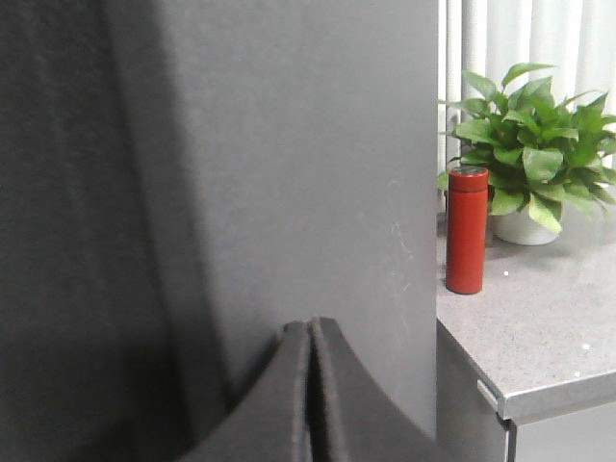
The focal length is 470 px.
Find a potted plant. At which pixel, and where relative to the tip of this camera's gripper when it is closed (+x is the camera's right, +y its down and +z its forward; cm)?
[526,144], offset (39.7, -17.3, 76.4)

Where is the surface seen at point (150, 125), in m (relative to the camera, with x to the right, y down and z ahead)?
(-0.029, -0.017, 0.085)

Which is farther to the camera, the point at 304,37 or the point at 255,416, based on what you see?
the point at 304,37

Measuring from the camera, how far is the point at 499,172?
927mm

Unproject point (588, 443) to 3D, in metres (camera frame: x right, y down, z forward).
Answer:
(0.389, 0.312, 0.666)

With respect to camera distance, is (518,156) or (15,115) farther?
(518,156)

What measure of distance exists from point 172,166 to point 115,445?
0.062 meters

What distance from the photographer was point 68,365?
96 millimetres

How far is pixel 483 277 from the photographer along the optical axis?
892 mm

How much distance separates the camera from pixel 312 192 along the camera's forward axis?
13.7cm

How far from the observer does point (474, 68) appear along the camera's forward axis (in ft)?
3.473

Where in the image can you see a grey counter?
(539, 327)

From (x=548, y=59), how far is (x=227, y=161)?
1.203m

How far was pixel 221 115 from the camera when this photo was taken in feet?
0.316

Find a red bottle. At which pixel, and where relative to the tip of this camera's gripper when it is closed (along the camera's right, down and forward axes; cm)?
(466, 230), offset (26.1, -1.6, 68.4)

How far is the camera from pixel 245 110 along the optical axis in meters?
0.104

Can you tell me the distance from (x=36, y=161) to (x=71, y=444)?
61mm

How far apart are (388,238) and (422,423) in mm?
171

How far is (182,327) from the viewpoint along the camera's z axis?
97 millimetres

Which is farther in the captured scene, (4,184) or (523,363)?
(523,363)
